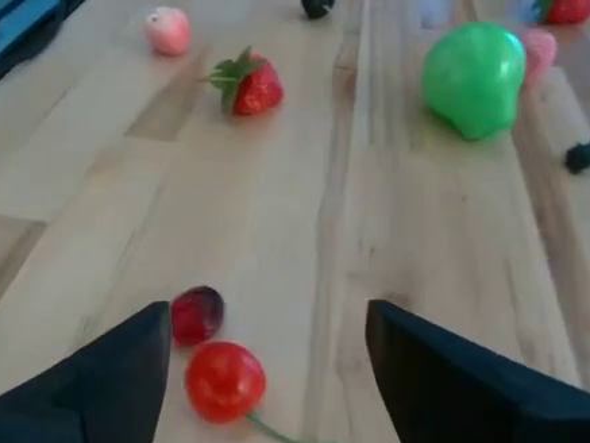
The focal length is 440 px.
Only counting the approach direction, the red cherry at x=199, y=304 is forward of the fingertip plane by 46 mm.
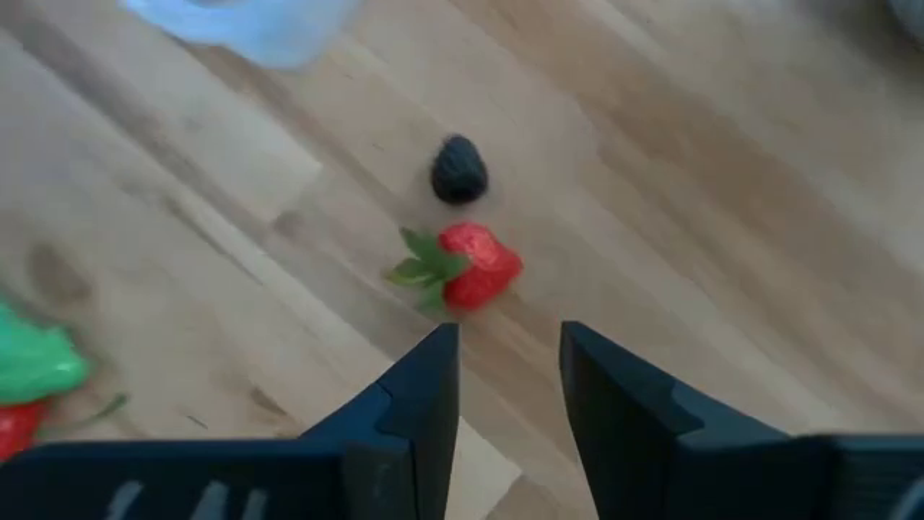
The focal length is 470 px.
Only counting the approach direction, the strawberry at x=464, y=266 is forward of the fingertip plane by 68 mm.
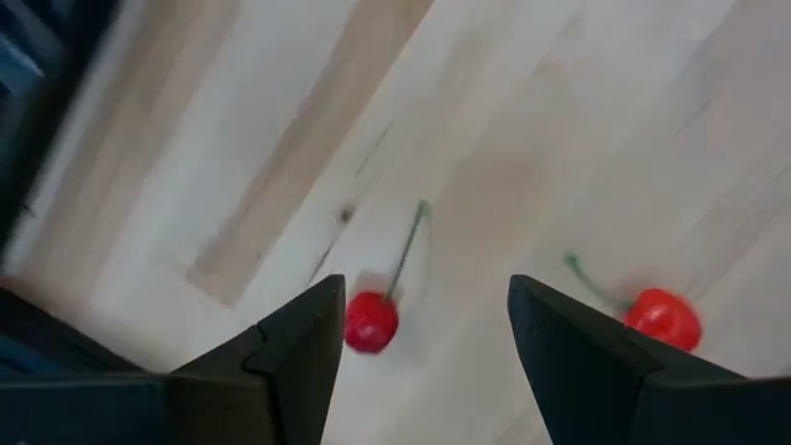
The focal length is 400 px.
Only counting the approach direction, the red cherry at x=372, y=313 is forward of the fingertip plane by 38 mm.
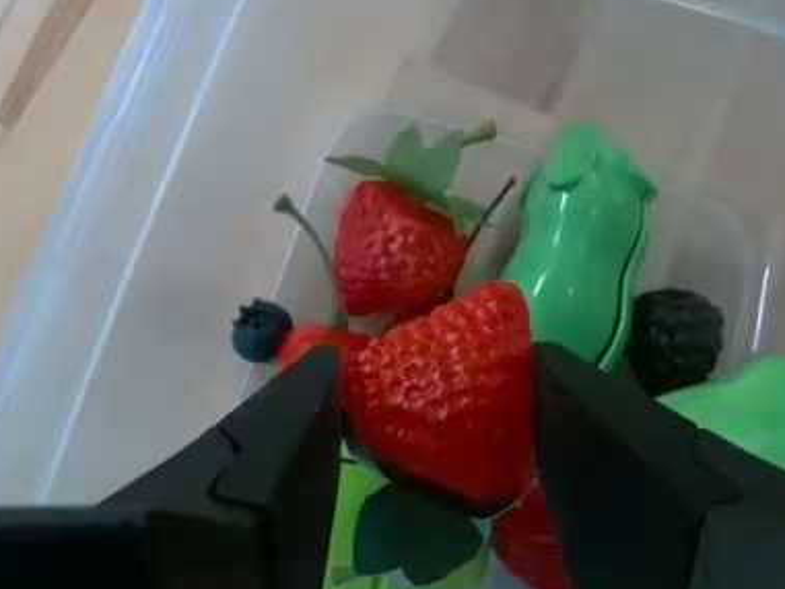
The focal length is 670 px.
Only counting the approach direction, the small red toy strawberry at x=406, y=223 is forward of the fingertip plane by 46 mm.
